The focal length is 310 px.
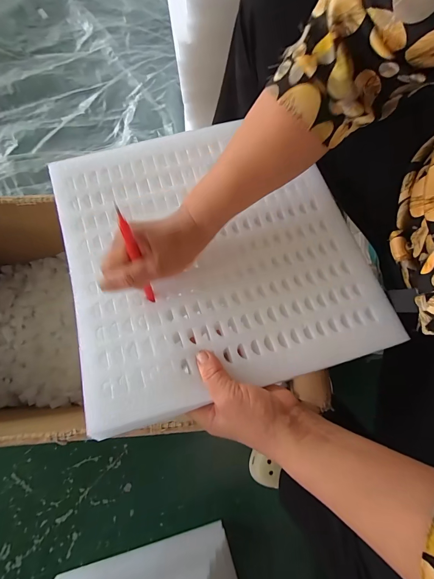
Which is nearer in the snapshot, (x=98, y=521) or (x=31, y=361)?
(x=31, y=361)

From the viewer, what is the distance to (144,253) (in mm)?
294

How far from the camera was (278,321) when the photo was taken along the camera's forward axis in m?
0.33

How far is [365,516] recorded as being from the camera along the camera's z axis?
0.23 meters

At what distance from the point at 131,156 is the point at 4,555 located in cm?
79.3

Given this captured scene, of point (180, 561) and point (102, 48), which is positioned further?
point (102, 48)

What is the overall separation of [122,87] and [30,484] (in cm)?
99.5

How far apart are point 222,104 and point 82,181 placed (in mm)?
284

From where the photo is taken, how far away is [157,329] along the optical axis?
328 millimetres

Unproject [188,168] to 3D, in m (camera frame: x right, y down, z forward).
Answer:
(-0.037, -0.159, 0.405)

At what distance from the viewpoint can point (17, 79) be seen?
0.84m

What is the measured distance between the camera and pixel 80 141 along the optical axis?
816 millimetres

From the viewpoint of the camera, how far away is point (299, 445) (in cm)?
25.4

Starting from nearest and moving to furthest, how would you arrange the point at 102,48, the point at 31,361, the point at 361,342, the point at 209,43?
the point at 361,342 → the point at 209,43 → the point at 31,361 → the point at 102,48

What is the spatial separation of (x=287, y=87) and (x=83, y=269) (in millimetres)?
284

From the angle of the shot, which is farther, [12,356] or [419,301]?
[12,356]

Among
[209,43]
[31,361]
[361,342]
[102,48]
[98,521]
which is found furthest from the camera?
[102,48]

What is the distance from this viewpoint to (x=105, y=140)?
32.45 inches

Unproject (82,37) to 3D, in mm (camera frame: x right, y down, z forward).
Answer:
(-387, -726, 886)

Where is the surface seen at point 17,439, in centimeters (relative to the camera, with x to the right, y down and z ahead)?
(-23.0, 17.4, 35.5)

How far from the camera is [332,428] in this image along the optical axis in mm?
280

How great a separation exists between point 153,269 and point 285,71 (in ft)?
0.70

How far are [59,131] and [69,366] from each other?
2.102ft
